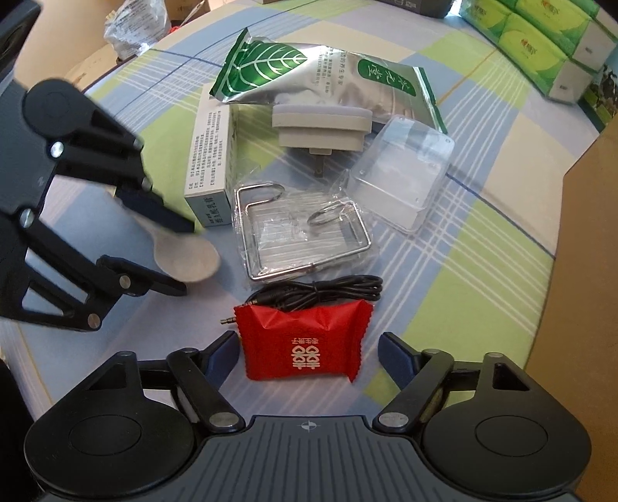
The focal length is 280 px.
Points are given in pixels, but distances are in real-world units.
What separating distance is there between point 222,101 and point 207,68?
5.71 inches

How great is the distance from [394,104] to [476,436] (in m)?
0.23

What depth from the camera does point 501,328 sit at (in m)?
0.16

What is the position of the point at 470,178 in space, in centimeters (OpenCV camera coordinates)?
(13.3, -7.2, 20.2)

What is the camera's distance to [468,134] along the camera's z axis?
8.61 inches

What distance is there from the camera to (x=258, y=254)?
0.527 ft

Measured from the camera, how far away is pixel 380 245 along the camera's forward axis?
18.5 centimetres

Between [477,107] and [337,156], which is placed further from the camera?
[477,107]

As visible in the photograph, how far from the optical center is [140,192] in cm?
14.3

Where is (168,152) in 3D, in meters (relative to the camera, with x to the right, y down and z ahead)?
(-0.122, -0.101, 0.219)

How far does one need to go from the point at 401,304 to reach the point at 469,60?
1.155 ft

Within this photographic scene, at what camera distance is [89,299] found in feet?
0.35

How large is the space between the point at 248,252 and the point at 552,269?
0.23m

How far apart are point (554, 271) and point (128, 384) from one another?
26.9 centimetres

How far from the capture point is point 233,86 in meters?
0.18

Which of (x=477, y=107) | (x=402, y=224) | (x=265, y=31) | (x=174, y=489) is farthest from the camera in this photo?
(x=265, y=31)

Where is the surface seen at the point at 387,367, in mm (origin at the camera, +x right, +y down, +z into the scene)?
(37, 47, 126)

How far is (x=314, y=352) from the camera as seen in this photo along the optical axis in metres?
0.14

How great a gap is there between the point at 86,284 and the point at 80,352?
0.10 meters

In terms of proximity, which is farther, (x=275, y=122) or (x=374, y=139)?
(x=374, y=139)

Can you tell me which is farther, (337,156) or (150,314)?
(337,156)

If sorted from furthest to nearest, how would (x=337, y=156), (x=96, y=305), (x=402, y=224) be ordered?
(x=337, y=156), (x=402, y=224), (x=96, y=305)

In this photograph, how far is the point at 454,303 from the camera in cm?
17.0
